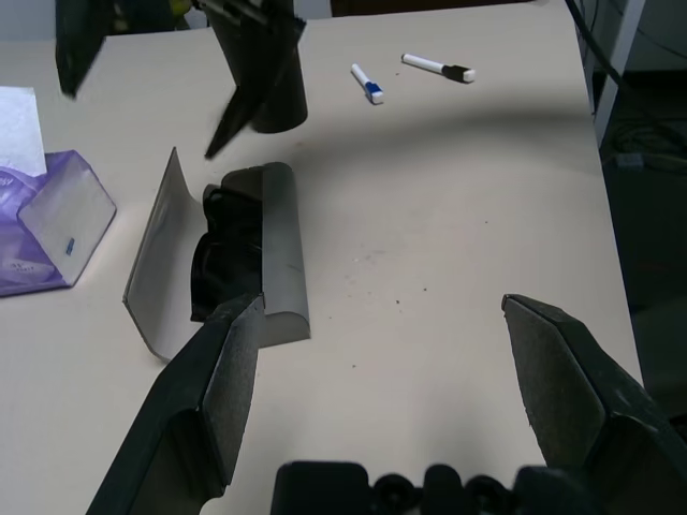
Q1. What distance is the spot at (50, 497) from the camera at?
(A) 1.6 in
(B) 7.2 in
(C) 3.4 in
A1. (B)

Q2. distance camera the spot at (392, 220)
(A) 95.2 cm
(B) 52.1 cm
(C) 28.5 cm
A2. (C)

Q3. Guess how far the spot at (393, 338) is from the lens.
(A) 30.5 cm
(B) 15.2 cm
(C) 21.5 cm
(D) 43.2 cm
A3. (C)

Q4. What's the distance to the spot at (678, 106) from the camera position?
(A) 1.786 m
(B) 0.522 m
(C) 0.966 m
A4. (A)

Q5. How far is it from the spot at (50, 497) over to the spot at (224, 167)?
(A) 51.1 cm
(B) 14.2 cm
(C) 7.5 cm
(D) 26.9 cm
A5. (D)

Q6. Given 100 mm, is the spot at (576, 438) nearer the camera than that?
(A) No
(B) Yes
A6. (B)

